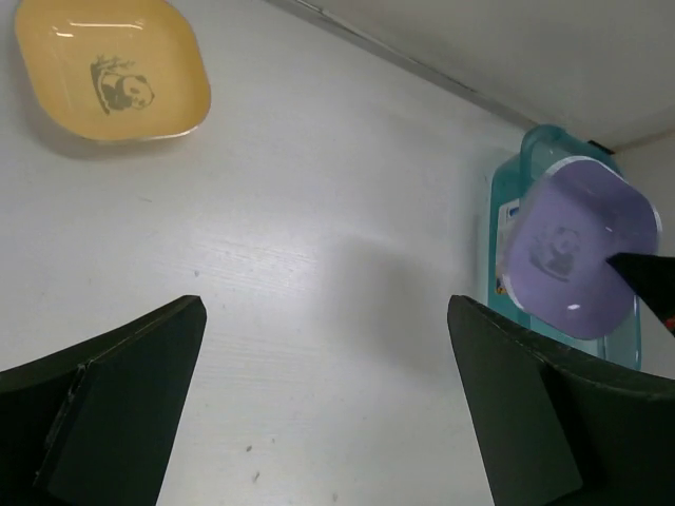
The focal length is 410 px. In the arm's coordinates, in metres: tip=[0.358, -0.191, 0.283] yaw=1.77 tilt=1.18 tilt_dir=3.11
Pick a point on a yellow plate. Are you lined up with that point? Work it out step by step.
Yellow plate: pixel (116, 67)
Going straight down, the gripper lands at: (196, 335)
Error right in the image ≈ -0.091 m
Error up in the image ≈ 0.246 m
Image right, in the arm's axes = (cos(yaw), sin(yaw)) = (cos(1.77), sin(1.77)) = (-0.198, 0.980)
Image up, in the arm's axes = (-sin(yaw), cos(yaw)) = (-0.980, -0.198)
Move = error right × image right + error up × image up = -0.091 × (-0.198, 0.980) + 0.246 × (-0.980, -0.198) = (-0.223, -0.138) m
New position = tip + move = (0.358, -0.191) + (-0.223, -0.138) = (0.135, -0.329) m
Length of the move = √((-0.223)² + (-0.138)²) = 0.262 m
Lined up (within 0.02 m)? 0.262 ≥ 0.02, so no
